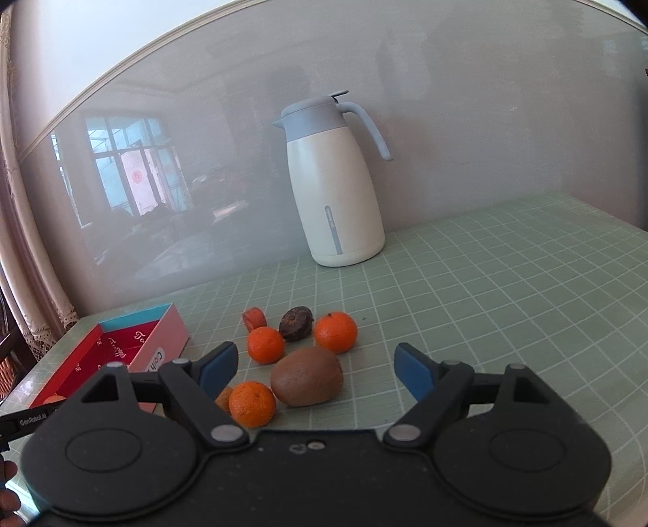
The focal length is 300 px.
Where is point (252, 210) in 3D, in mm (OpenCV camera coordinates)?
(-127, -129, 560)

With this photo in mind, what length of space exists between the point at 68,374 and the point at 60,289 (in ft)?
1.62

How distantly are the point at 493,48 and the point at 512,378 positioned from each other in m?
0.66

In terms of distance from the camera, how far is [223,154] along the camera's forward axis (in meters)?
0.52

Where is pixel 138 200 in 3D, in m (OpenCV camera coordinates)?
(-0.391, -0.168, 0.556)

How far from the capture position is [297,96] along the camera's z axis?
1.547 feet

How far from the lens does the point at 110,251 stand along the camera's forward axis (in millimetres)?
603

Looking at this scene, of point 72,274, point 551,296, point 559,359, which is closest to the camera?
point 559,359

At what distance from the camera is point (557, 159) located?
1.544 feet

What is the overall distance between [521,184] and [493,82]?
21.9cm

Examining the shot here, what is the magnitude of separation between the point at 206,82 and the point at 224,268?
1.263 feet

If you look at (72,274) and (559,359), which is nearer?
(559,359)

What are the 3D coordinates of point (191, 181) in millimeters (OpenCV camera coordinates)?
(-252, -190, 540)

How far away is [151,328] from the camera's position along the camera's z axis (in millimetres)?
393

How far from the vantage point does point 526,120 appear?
44.9cm

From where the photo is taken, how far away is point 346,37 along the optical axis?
1.375ft

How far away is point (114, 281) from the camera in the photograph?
24.94 inches

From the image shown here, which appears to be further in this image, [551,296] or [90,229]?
[90,229]

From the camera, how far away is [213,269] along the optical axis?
24.04 inches

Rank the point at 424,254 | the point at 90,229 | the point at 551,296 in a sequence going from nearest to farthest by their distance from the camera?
the point at 551,296, the point at 424,254, the point at 90,229

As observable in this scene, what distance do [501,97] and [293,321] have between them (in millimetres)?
573

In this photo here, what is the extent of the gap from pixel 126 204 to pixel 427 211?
2.081ft

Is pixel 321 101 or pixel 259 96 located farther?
pixel 259 96
